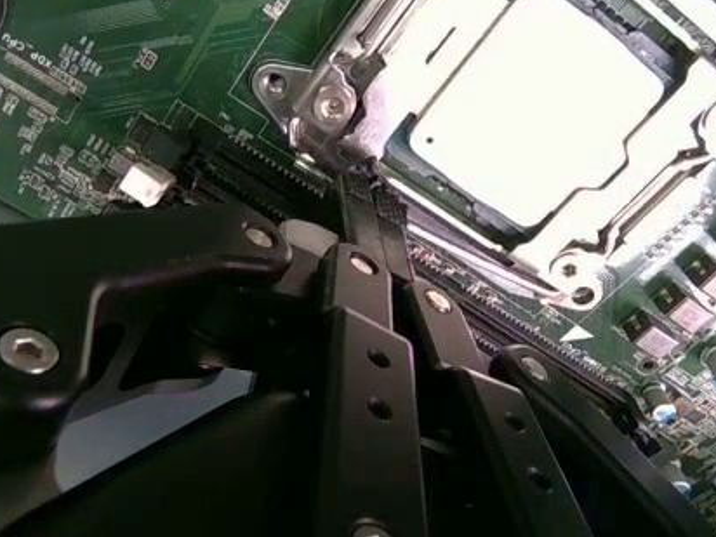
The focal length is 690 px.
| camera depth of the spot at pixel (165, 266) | 9 cm. |
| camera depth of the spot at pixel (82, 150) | 15 cm. |
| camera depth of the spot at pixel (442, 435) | 10 cm. |
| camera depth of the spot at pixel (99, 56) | 14 cm. |
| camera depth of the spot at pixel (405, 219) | 15 cm. |
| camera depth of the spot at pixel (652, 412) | 19 cm. |
